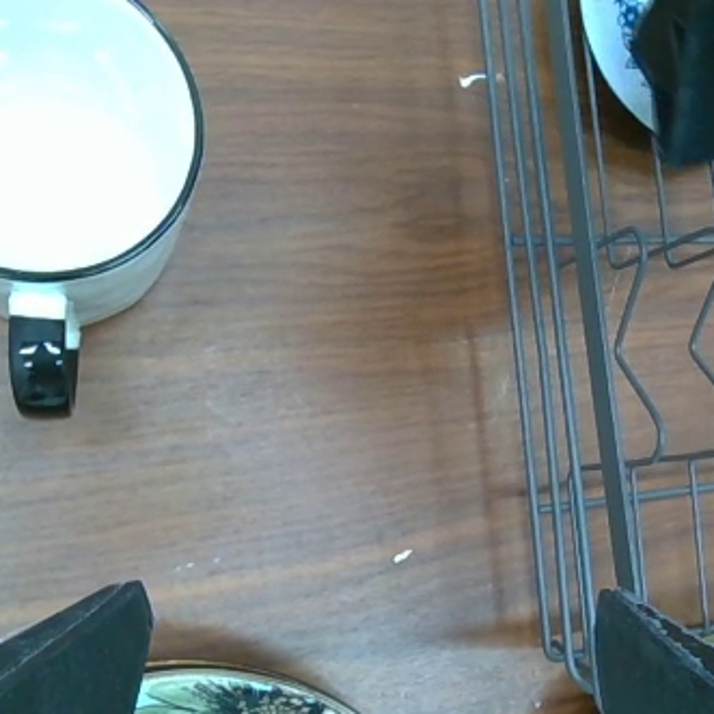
**Question:** To move the cream mug to the centre of the picture, should it be slid left or right?
**Answer:** right

**Question:** To make more packing room between the gripper and the cream mug, which direction should the cream mug be pushed, as seen from the camera, left or right?
**Answer:** left

